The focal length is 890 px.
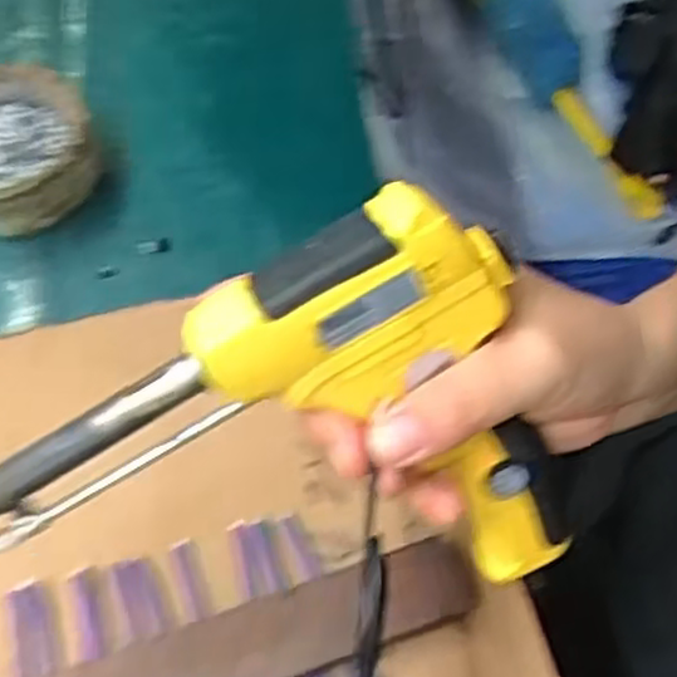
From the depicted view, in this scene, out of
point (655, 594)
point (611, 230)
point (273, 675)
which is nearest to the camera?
point (273, 675)

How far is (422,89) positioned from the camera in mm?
917

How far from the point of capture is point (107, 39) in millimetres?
517

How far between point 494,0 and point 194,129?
0.617m

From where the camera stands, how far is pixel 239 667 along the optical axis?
324 mm

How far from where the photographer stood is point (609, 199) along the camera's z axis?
86.7 centimetres

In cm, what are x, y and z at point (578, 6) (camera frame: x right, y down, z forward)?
(27.3, -37.8, 98.0)

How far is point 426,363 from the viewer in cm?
26.8

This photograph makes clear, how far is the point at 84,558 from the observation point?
355 millimetres

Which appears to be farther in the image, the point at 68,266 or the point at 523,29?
the point at 523,29

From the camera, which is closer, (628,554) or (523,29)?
(628,554)

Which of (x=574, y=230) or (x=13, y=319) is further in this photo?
(x=574, y=230)

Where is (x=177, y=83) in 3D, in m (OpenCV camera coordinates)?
(-0.091, -0.145, 0.493)

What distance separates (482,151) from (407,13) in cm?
21.1

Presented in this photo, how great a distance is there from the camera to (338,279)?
24.7 cm

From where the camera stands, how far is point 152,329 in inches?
15.64

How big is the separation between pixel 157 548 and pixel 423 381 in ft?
0.489

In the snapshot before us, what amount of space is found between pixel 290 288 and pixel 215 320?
0.076 ft

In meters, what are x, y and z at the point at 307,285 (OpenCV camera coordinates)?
(-0.009, -0.015, 0.247)

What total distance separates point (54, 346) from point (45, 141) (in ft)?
0.414

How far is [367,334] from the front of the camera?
0.258 m

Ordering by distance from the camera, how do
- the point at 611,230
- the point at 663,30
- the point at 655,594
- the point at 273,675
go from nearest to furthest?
the point at 273,675, the point at 655,594, the point at 611,230, the point at 663,30
